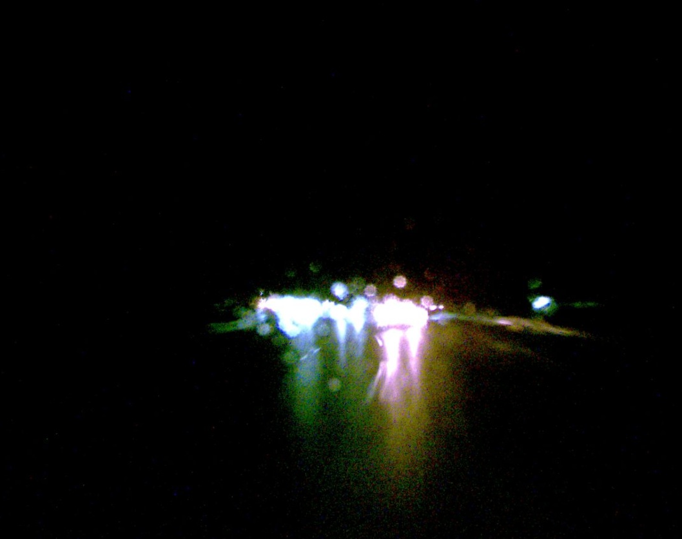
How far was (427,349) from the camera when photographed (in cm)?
1879

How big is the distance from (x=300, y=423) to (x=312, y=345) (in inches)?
585

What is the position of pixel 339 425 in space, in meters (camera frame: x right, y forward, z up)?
(-0.03, 8.10, -2.15)

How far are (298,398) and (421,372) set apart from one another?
11.1 feet

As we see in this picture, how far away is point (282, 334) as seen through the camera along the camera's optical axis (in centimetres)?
3170

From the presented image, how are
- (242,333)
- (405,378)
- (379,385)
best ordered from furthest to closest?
(242,333)
(405,378)
(379,385)

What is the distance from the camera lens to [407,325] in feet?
110

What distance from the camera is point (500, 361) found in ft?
45.6

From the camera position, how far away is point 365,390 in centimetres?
1092

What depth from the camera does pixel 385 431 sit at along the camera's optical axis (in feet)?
24.5

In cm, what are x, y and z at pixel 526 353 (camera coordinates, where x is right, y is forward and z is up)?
(504, 1548, -229)

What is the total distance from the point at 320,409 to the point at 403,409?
134 centimetres

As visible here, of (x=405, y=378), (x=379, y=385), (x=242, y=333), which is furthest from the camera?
(x=242, y=333)

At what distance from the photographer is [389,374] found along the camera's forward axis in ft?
42.7

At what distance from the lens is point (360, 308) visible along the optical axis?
55505 mm

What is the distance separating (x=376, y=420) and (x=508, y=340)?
12211mm

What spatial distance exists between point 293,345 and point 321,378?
408 inches

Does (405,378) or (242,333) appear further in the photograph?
(242,333)

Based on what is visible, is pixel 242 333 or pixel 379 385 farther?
pixel 242 333

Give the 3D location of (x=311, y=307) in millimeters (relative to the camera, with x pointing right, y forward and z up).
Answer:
(-3523, 70204, -4444)

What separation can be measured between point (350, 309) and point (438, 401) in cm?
4577

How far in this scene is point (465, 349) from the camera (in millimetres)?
17695
